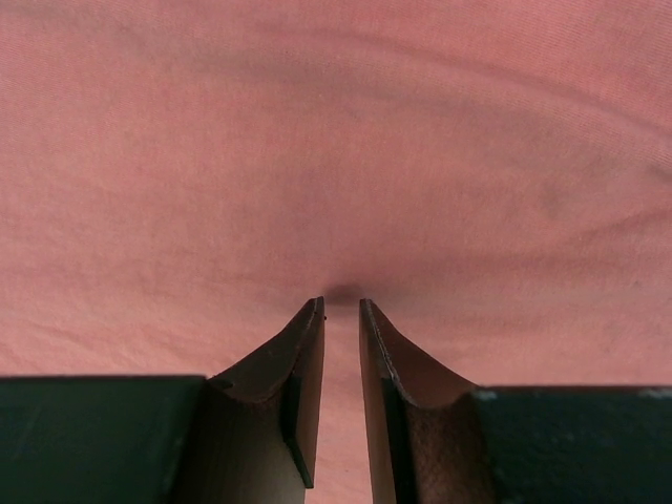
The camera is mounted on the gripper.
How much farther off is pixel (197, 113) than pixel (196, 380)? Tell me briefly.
Close to 4.0 in.
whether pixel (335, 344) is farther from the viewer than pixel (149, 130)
yes
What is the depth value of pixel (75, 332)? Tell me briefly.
Maybe 7.3 in.
